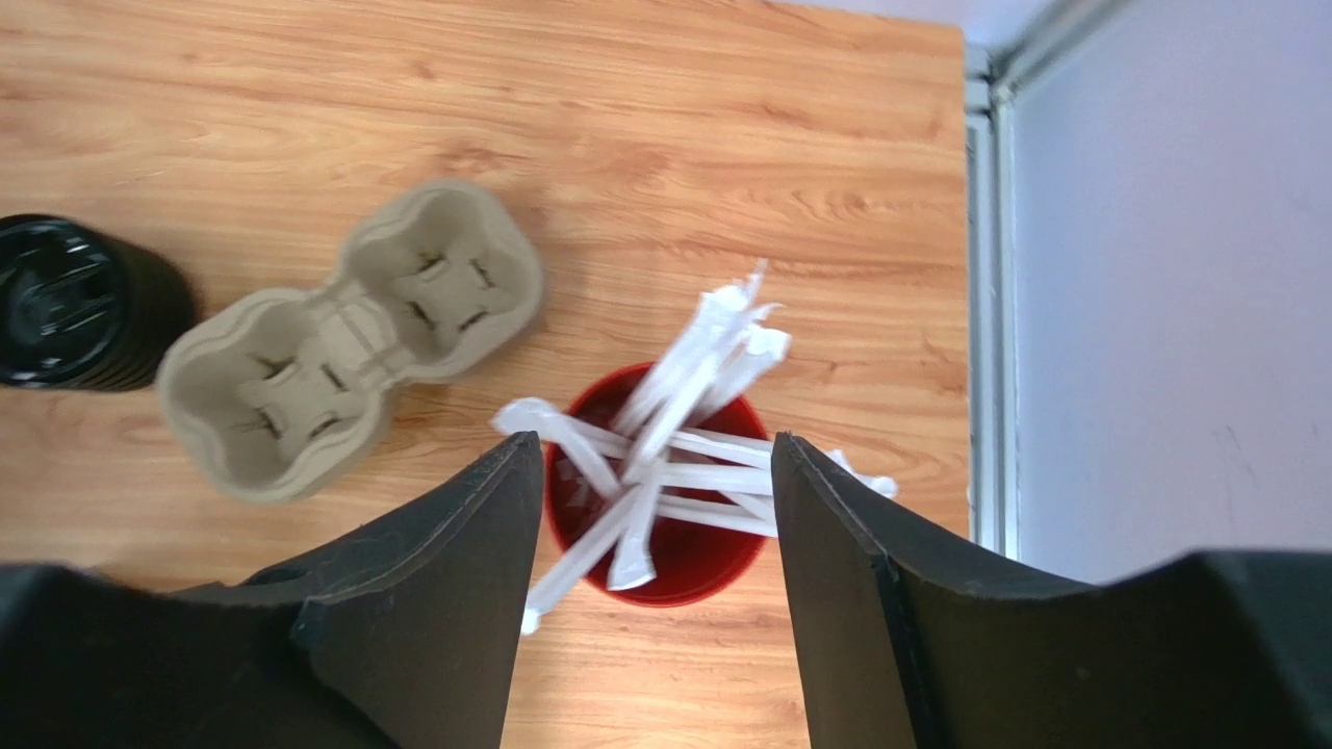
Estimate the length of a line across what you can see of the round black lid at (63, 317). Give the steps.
Actual span ≈ 8.3 cm
Opposite edges: (63, 220), (63, 382)
Span in pixels = 382 - 220 = 162 px
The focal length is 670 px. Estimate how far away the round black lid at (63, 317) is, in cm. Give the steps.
Depth = focal length × actual span / span in pixels = 670 × 8.3 / 162 = 34.3 cm
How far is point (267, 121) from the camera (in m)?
0.441
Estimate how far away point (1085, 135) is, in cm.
47.4
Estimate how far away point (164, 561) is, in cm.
39.8
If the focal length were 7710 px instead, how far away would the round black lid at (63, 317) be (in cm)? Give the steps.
Depth = focal length × actual span / span in pixels = 7710 × 8.3 / 162 = 395.0 cm
